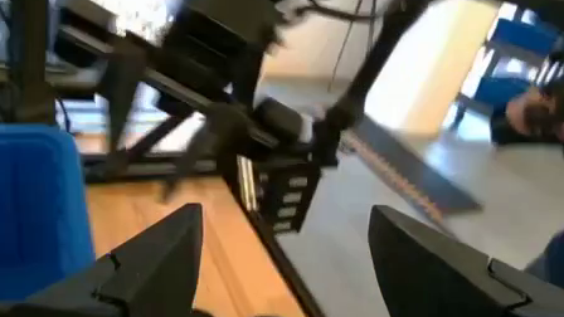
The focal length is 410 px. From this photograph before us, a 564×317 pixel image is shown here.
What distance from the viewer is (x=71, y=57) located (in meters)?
0.28

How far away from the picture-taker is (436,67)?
3.19 m

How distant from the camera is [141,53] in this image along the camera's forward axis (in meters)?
0.25

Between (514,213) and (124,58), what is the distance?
3.07 m

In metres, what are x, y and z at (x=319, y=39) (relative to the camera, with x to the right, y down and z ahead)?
(0.317, -1.049, 3.602)

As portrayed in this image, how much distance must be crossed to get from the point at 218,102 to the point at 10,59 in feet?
1.29

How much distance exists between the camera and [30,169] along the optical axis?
1.409 feet

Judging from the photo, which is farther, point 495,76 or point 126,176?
point 495,76

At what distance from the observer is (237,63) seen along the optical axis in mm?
281

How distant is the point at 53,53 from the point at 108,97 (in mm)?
61

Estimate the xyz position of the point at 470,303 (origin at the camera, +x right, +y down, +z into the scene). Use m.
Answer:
(0.031, 0.024, 0.069)

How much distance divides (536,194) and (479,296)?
11.756 feet

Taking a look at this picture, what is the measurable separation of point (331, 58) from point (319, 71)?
0.16 meters

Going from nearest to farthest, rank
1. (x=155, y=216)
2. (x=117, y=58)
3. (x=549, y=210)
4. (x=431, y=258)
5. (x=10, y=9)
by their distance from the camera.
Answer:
(x=431, y=258) < (x=117, y=58) < (x=10, y=9) < (x=155, y=216) < (x=549, y=210)

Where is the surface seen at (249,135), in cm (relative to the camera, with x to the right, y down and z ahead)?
(-2.5, -1.8, 30.7)

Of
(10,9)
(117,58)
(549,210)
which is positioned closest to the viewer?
(117,58)

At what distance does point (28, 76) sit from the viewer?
52.1cm

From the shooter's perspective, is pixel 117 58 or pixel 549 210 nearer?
pixel 117 58

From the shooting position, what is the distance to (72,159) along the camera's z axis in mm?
390

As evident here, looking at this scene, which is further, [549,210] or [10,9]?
[549,210]

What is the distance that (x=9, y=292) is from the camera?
1.515 feet

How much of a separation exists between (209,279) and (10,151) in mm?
291

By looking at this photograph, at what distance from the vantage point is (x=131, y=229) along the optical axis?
583 millimetres
